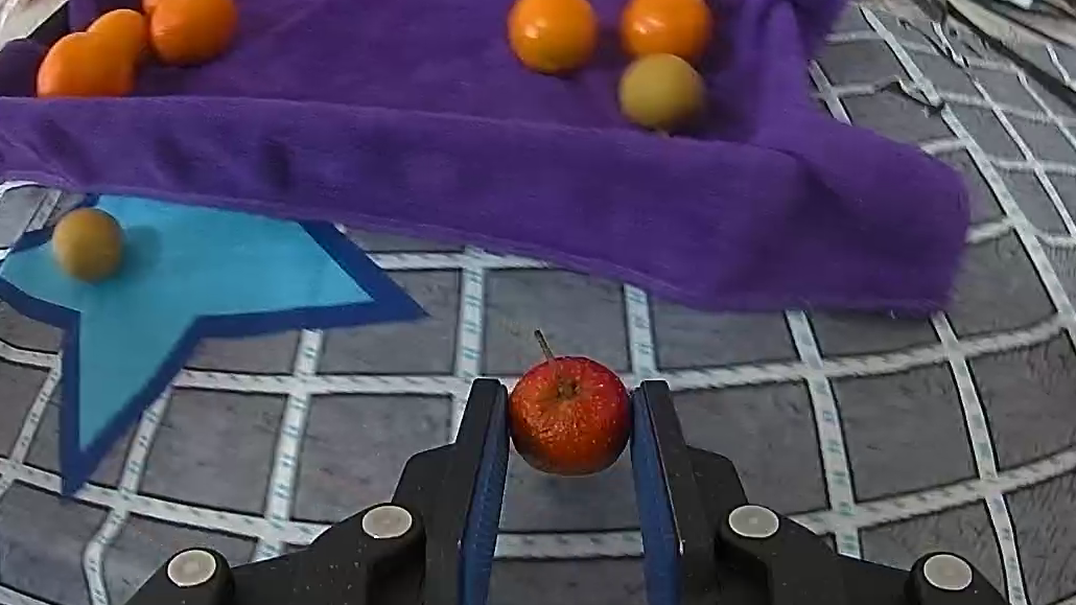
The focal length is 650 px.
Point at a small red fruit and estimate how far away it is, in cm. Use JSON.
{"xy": [570, 413], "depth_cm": 10.8}
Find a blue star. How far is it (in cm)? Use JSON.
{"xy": [200, 272], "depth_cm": 17.1}
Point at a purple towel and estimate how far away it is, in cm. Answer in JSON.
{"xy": [501, 172], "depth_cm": 16.1}
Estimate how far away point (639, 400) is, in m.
0.109
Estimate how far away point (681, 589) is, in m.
0.067
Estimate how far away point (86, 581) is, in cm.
10.4
